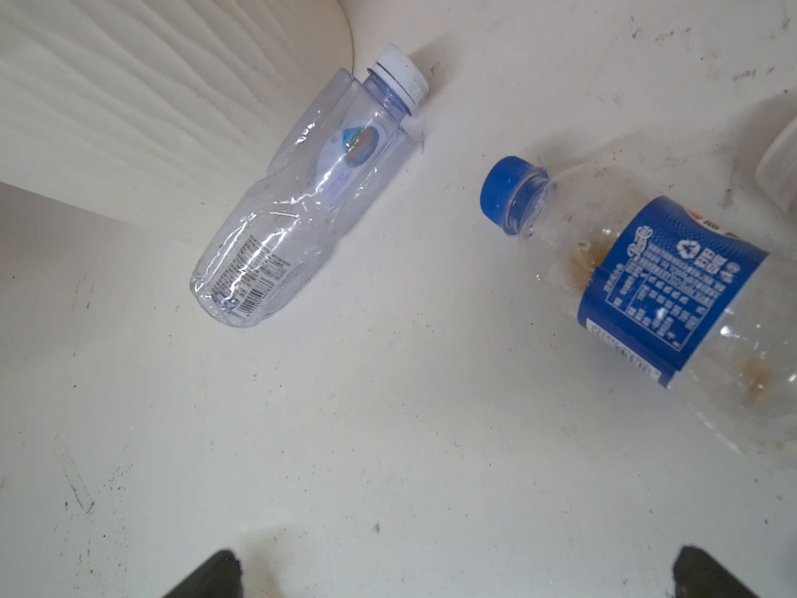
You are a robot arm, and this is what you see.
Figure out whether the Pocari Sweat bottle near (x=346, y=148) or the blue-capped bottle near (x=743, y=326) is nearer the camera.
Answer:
the blue-capped bottle
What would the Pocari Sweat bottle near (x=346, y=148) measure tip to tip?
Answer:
18.1 cm
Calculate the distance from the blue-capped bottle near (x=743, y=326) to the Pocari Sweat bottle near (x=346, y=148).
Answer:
20.7 cm
